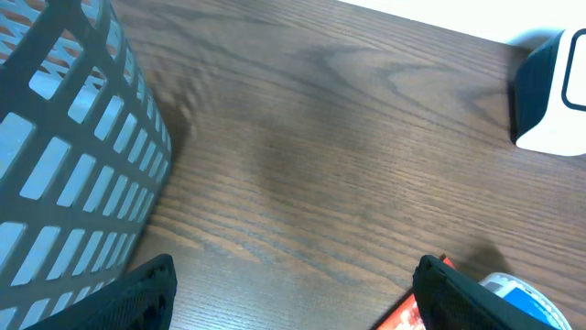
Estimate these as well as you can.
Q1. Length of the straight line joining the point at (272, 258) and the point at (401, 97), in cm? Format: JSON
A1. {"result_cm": 24.7}

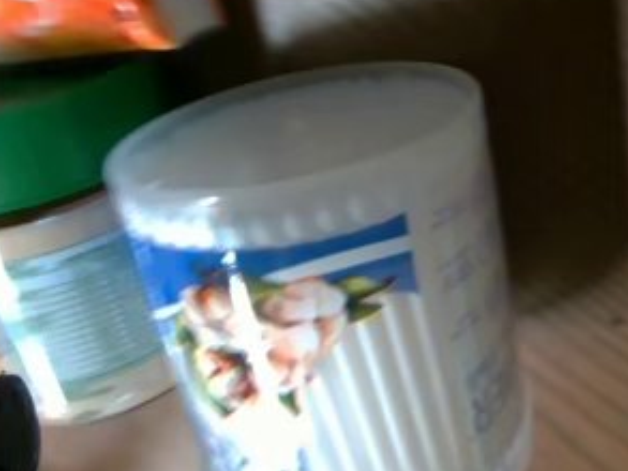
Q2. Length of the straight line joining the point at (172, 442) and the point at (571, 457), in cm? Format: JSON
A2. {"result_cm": 15.4}

